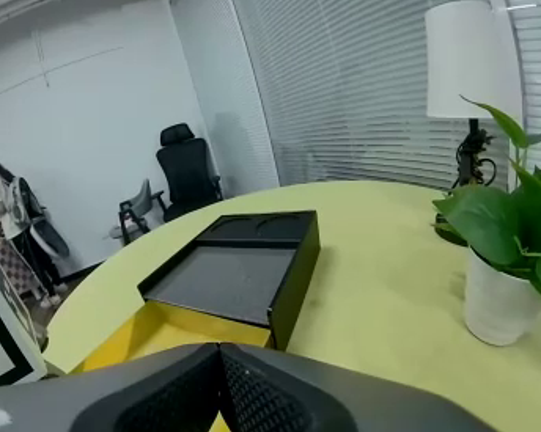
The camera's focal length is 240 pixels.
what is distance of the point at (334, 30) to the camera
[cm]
71.1 cm or so.
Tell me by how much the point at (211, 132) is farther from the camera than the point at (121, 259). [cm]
by 150.8 cm
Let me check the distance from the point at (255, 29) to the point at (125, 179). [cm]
Straight line: 182.8 cm.
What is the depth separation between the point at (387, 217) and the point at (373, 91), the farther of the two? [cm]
About 18.3 cm.
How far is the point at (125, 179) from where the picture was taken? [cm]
Estimated at 205.8 cm.
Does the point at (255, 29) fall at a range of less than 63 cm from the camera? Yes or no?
no
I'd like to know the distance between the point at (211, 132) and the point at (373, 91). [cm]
Around 165.9 cm, point to point.
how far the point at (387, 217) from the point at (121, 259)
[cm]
Straight line: 68.4 cm.
